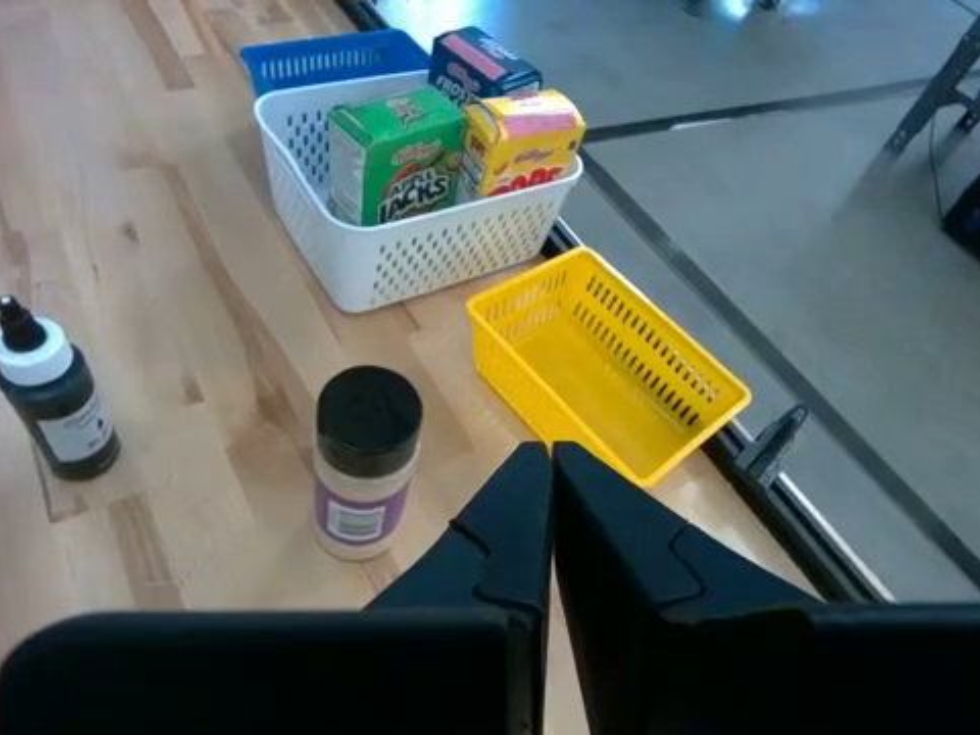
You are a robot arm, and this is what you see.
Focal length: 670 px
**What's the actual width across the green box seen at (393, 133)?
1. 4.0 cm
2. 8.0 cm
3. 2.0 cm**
2.

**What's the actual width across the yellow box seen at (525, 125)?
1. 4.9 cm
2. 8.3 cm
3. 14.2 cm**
2.

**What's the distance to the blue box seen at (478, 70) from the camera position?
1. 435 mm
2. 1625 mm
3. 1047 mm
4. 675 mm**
1.

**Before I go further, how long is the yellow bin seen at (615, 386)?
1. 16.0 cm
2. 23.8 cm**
1.

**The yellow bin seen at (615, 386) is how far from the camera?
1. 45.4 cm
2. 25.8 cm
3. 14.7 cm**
1.

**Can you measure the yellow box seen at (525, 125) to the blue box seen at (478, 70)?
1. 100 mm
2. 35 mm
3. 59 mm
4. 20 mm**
3.

